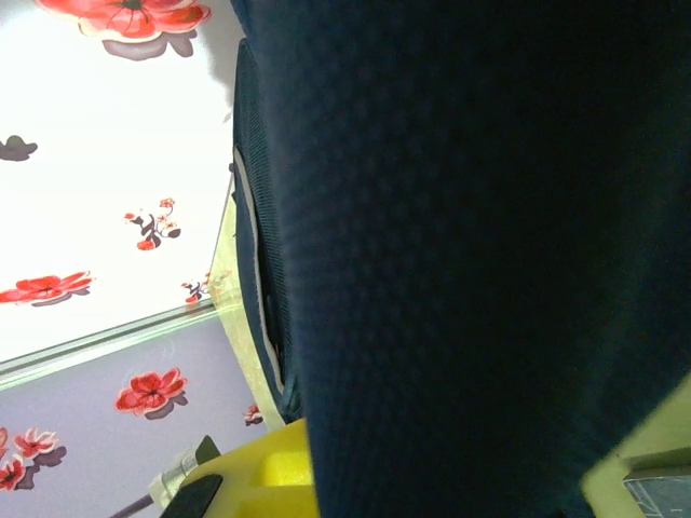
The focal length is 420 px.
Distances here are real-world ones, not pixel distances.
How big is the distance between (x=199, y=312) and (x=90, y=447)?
28.5 centimetres

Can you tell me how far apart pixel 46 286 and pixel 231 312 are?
0.258 metres

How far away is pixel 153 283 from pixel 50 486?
1.124 ft

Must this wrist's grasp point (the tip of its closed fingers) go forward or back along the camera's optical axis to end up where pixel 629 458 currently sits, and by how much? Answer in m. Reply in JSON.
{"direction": "forward", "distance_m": 0.115}

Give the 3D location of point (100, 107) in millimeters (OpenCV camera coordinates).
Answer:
(-227, -140, 381)

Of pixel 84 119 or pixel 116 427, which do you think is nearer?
pixel 84 119

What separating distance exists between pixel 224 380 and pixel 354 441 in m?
0.812

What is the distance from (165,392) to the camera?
762 mm

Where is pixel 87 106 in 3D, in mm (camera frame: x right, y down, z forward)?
(-234, -138, 374)

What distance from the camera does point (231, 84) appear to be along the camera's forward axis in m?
0.427

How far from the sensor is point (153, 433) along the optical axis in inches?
28.47

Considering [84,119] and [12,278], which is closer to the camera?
[84,119]

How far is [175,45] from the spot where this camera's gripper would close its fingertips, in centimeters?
38.4

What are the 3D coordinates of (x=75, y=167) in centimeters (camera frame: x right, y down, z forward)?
(-27.9, -9.4, 42.4)

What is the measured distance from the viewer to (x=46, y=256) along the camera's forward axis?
51.5cm

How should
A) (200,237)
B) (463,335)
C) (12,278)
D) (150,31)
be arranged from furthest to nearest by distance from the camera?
(200,237)
(12,278)
(150,31)
(463,335)

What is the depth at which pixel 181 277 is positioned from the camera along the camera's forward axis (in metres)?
0.721

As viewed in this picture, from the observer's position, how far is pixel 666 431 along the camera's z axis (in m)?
0.190

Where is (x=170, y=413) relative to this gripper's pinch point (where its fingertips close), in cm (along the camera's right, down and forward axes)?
(-32.1, 24.0, 65.5)

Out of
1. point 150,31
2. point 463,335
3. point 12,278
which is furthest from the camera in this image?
point 12,278

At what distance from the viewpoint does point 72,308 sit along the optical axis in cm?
63.8

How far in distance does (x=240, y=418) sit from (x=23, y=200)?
20.62 inches

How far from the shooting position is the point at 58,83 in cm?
34.5

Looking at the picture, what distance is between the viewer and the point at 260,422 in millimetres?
794

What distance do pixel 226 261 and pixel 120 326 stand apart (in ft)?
0.921

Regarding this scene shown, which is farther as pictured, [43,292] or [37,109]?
[43,292]

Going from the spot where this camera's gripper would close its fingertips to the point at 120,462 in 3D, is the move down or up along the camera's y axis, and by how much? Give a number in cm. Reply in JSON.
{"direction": "down", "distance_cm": 29.8}
